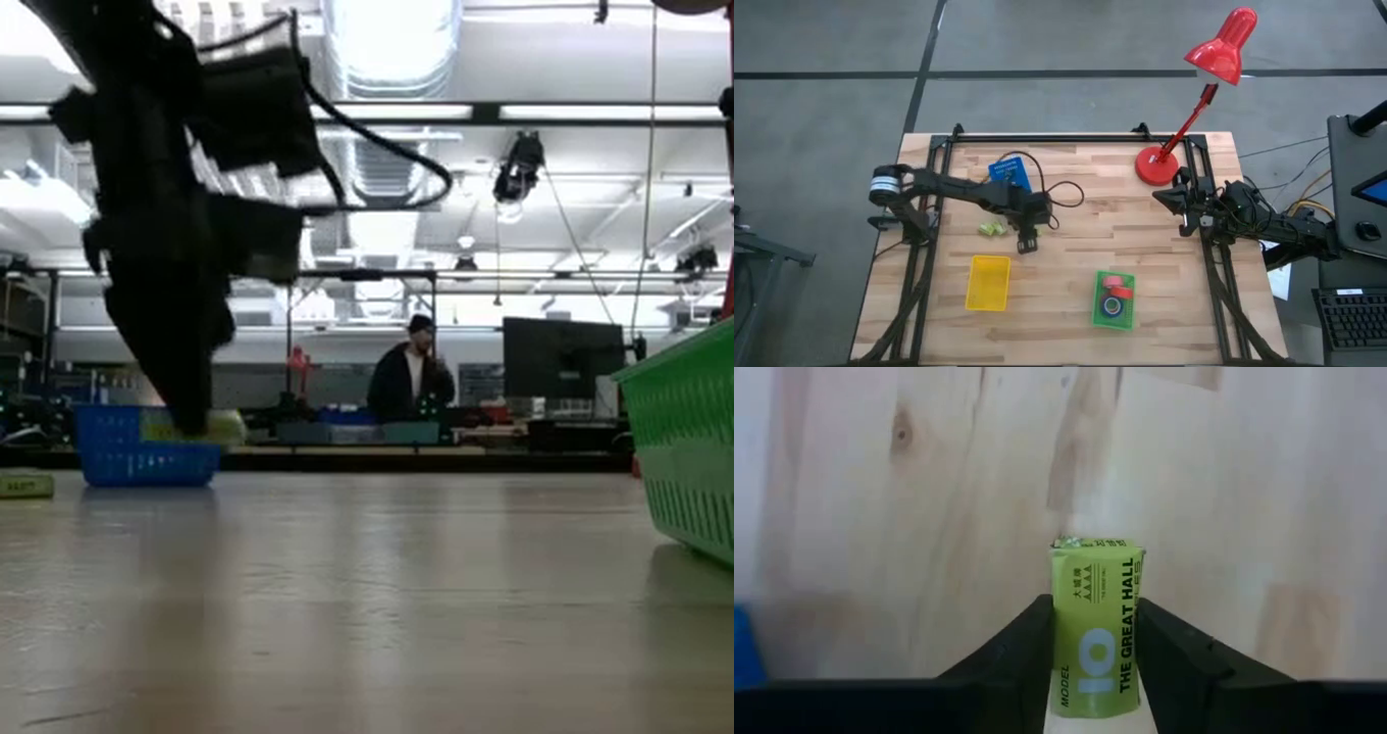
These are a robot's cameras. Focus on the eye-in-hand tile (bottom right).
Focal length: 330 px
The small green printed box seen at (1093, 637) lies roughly 14 millimeters from the fingertips.
